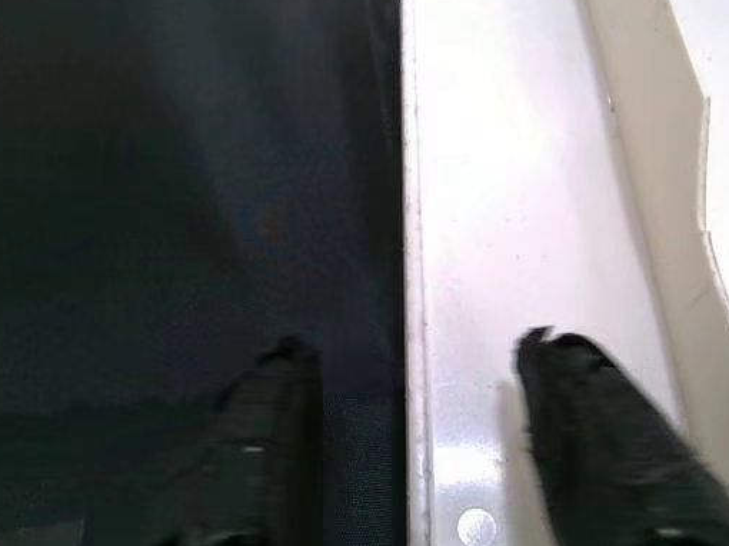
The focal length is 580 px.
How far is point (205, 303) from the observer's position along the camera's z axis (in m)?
0.127

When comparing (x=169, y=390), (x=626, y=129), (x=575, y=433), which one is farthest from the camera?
(x=626, y=129)

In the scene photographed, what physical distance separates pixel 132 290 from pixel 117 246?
0.042ft

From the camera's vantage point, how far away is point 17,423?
12.7 cm

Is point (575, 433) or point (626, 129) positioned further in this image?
point (626, 129)

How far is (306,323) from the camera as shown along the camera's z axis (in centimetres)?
13.3

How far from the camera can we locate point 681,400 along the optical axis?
0.482 feet

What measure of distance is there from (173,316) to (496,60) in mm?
135

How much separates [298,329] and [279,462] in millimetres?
65

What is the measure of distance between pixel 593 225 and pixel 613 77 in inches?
2.23

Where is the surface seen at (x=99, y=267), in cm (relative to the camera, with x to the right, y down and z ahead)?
(-5.6, -0.1, 12.4)

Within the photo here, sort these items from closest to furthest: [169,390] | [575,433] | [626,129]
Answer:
[575,433] → [169,390] → [626,129]

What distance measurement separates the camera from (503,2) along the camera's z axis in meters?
0.209

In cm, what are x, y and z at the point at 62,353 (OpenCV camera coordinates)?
(-6.1, 1.6, 11.8)

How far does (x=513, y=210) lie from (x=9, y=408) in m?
0.132

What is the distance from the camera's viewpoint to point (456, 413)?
0.393ft

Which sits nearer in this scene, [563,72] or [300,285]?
[300,285]

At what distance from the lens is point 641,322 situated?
14.0 centimetres

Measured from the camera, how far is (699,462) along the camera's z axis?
0.067m

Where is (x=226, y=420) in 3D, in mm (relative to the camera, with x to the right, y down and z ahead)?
(-17, 18, 71)

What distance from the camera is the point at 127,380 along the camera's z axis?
0.118 meters

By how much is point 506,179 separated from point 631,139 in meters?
0.036
